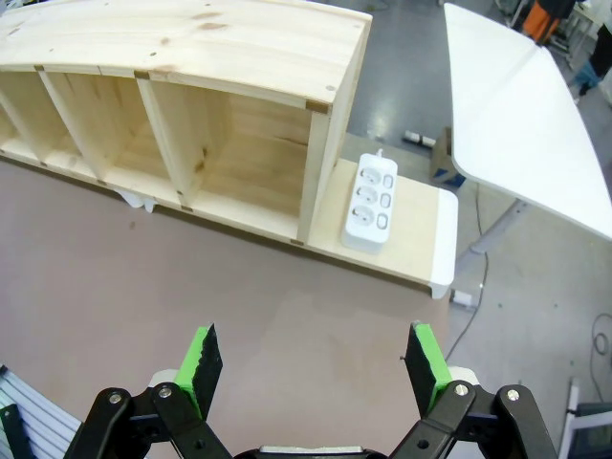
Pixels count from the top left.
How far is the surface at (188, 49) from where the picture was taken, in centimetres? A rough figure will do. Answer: 32 centimetres
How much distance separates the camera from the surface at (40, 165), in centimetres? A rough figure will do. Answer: 58 centimetres
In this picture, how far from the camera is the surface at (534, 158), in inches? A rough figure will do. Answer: 32 inches
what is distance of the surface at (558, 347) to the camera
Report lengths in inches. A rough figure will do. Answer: 56 inches
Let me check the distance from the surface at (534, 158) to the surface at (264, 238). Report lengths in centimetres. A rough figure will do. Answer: 77 centimetres
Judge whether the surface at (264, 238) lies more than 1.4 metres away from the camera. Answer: no
